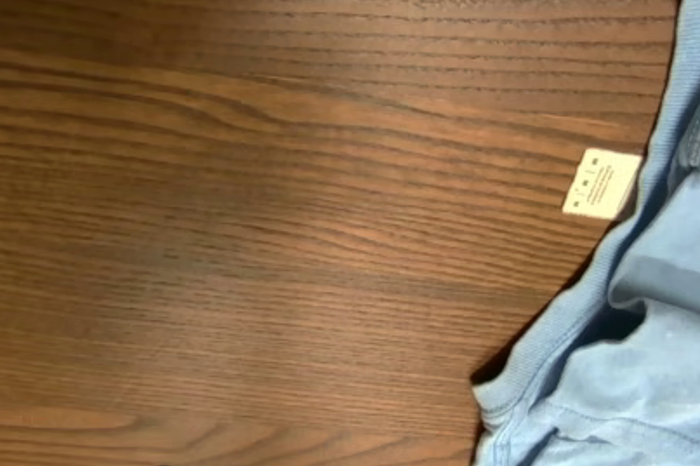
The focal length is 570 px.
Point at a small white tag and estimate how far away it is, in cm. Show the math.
Location: (600, 190)
Edge pixels: (590, 216), (613, 152)
Apparent size = √((613 − 590)² + (216 − 152)²) = 68 px
True size ≈ 2.6 cm
Depth = focal length × true size / apparent size = 570 × 2.6 / 68 = 21.8 cm
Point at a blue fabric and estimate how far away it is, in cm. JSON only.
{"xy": [666, 402], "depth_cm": 27.4}
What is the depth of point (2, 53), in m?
0.19
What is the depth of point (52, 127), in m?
0.20
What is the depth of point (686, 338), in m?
0.25
